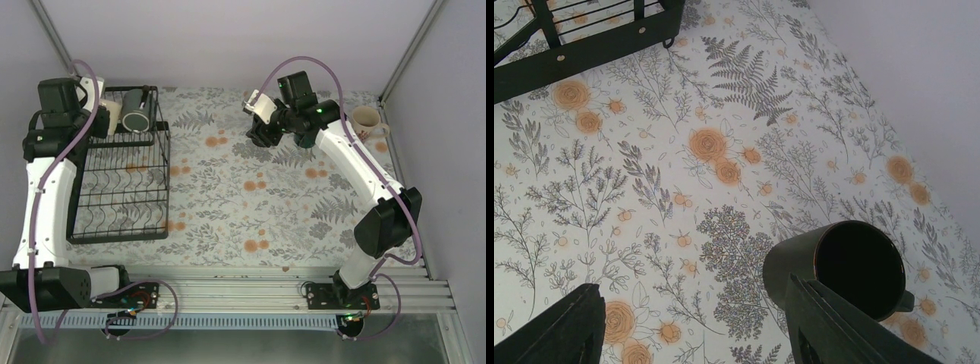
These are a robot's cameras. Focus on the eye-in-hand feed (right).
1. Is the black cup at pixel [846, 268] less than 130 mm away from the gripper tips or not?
nope
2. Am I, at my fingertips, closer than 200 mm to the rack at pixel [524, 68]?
nope
